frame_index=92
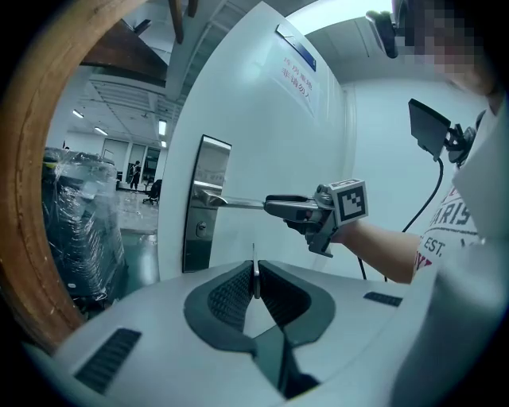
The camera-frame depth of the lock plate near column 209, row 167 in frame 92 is 24.1 cm.
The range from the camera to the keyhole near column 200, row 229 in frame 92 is 25.8 cm.
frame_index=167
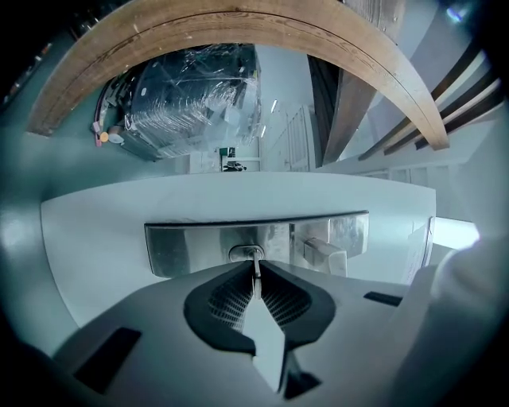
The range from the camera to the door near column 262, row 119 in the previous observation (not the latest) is 29.8 cm.
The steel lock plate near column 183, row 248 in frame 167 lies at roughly 12.6 cm from the camera.
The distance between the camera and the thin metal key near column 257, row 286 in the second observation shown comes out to 9.4 cm.
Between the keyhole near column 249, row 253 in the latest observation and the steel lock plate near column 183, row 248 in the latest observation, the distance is 8.0 cm.
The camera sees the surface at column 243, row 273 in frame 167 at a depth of 8.9 cm.
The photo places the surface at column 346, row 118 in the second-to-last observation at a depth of 64.6 cm.
